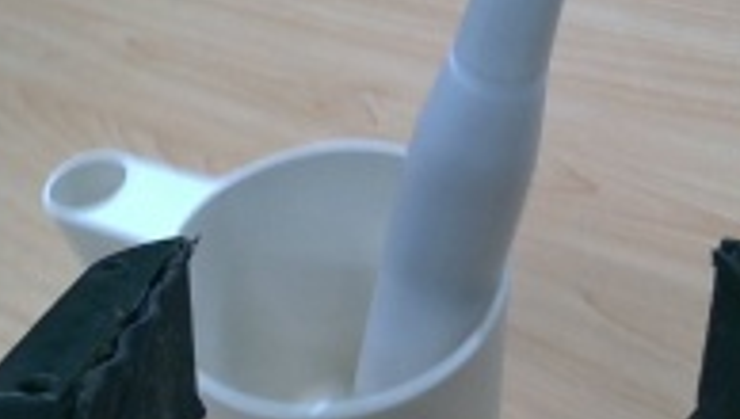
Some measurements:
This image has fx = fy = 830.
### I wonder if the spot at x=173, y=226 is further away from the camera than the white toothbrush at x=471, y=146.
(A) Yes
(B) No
(A) Yes

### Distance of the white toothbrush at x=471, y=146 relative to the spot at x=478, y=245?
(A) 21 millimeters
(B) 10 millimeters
(A) 21 millimeters

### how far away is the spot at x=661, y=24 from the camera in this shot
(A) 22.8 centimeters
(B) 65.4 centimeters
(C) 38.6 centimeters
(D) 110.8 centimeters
(C) 38.6 centimeters

